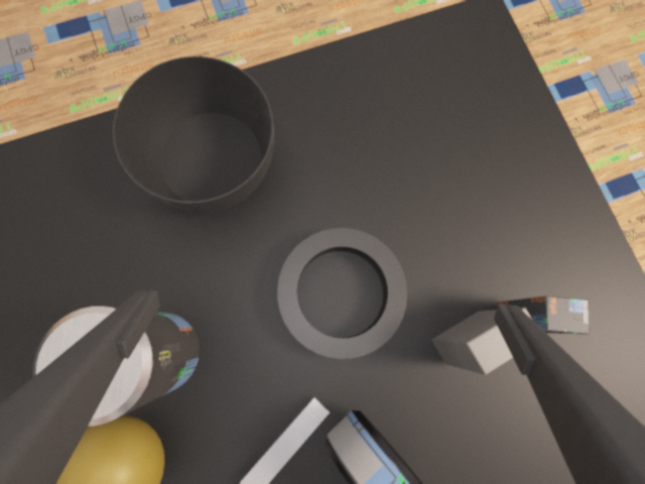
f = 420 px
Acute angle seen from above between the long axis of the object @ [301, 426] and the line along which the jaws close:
49°
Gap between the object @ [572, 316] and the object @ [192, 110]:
228 millimeters
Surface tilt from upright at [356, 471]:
59°
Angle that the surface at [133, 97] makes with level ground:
88°
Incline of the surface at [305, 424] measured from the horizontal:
0°
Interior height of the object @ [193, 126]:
64 millimeters
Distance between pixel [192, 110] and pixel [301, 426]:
293 millimeters
